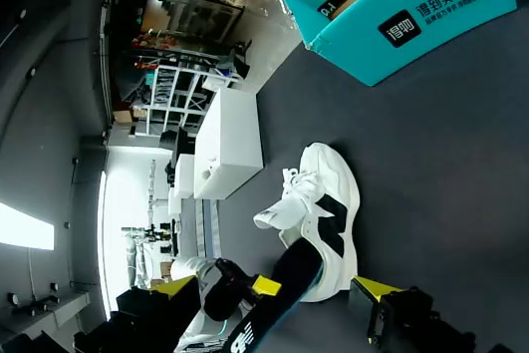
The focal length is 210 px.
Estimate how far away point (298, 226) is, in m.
0.33
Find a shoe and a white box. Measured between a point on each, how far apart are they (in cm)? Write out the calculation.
Shoe: at (316, 209), depth ≈ 33.3 cm
White box: at (227, 158), depth ≈ 57.1 cm
Offset across the image ≈ 24.3 cm
Depth offset = 57.1 - 33.3 = 23.8 cm
Total distance = √(offset across the image² + depth offset²) = √(24.3² + 23.8²) = 34.0 cm
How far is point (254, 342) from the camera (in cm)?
22.8
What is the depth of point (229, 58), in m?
2.77
